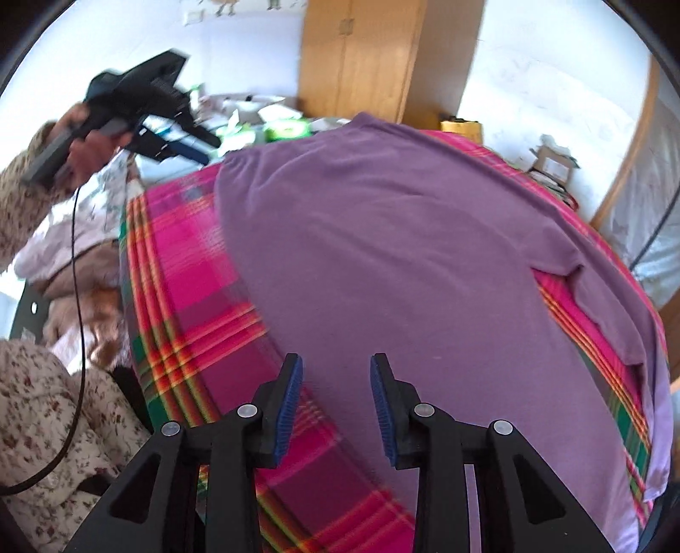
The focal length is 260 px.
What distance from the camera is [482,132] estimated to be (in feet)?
3.685

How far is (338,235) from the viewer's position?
0.216 meters

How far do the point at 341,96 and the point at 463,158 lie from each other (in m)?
1.127

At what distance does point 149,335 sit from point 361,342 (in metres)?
0.145

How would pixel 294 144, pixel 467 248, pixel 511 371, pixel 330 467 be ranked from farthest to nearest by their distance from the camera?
pixel 294 144 > pixel 467 248 > pixel 511 371 > pixel 330 467

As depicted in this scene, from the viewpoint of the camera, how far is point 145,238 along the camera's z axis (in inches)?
7.92

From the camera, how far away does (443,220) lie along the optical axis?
242 mm

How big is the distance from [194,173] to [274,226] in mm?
179

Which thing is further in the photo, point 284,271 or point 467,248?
point 467,248

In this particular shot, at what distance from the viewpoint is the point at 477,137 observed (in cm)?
111.1

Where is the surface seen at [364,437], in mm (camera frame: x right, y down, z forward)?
(14, 79, 129)

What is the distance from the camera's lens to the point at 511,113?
36.51 inches

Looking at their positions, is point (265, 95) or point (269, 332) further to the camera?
point (265, 95)

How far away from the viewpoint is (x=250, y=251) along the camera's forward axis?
0.199 meters

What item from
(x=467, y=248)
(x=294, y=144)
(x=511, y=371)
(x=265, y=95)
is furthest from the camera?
(x=265, y=95)

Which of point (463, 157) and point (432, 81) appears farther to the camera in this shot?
point (432, 81)

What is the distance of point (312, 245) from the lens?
0.207m

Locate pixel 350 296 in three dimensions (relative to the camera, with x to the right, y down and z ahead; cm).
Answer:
(0.8, 0.2, 18.1)

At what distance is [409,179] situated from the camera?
0.954 feet

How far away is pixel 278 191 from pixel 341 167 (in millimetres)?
85

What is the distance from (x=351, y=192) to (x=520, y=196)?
295 millimetres

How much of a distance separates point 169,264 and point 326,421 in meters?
0.171

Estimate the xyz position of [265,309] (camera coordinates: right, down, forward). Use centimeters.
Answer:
(-4.9, 1.1, 16.9)
